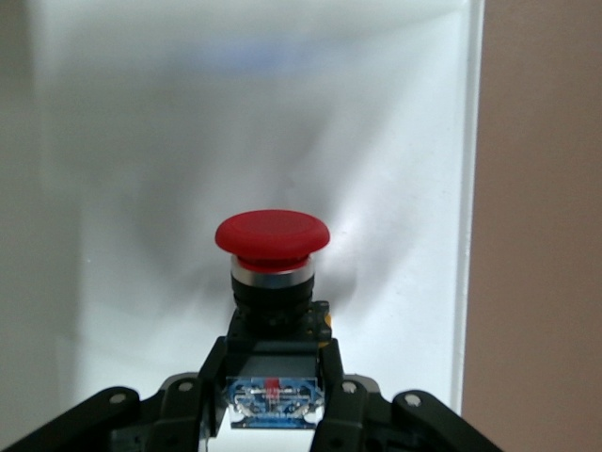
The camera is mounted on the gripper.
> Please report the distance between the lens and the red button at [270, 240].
Around 12.6 cm.
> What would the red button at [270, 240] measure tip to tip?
I make the red button at [270, 240] about 4.1 cm.
